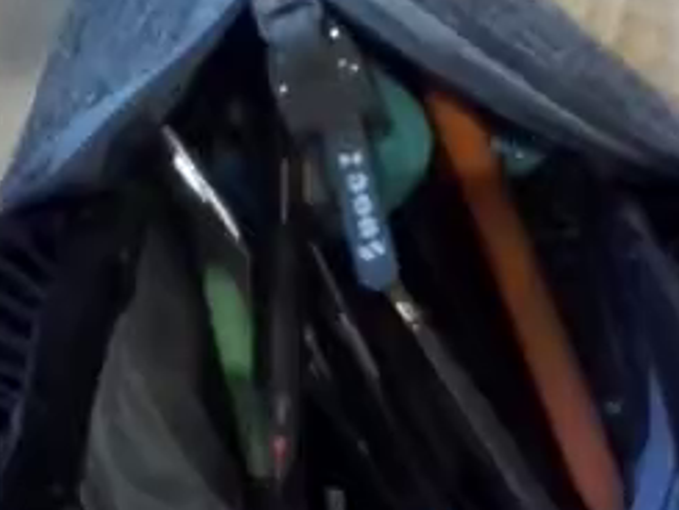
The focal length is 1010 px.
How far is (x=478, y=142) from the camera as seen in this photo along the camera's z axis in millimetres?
201

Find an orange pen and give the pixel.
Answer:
(525, 336)

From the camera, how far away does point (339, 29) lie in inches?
7.58

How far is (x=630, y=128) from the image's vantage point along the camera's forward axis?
0.612 feet

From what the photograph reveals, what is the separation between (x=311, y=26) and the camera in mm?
190

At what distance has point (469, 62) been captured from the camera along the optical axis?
0.620 feet

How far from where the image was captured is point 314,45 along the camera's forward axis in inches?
7.54

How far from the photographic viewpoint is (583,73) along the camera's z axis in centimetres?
18.7
